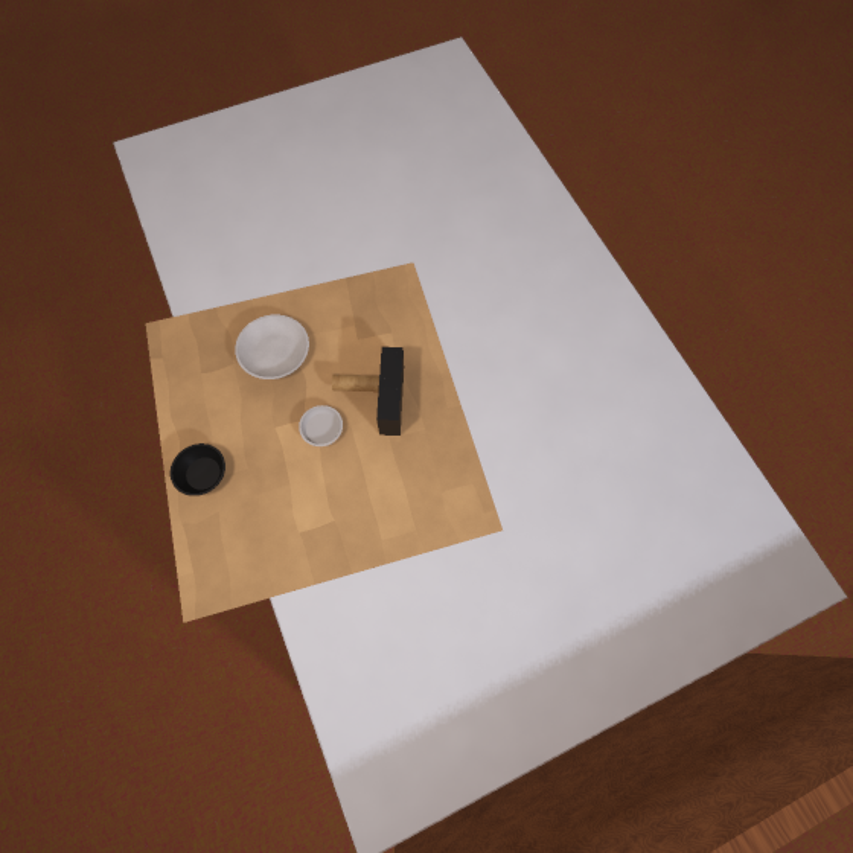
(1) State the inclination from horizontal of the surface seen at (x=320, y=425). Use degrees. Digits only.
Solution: 0
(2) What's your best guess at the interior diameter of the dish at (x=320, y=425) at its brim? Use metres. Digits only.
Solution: 0.05
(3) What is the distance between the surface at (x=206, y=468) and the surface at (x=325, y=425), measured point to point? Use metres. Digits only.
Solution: 0.14
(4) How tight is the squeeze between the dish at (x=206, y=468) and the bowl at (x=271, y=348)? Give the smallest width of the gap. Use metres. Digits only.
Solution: 0.10
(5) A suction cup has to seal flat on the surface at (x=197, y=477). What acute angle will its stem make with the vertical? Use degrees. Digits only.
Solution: 1
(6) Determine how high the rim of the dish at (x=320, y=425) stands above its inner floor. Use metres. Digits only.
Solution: 0.01
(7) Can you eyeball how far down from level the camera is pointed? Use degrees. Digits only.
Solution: 69
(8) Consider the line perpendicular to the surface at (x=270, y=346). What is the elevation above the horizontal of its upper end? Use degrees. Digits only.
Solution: 90
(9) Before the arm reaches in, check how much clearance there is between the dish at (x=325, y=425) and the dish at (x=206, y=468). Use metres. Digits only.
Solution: 0.09
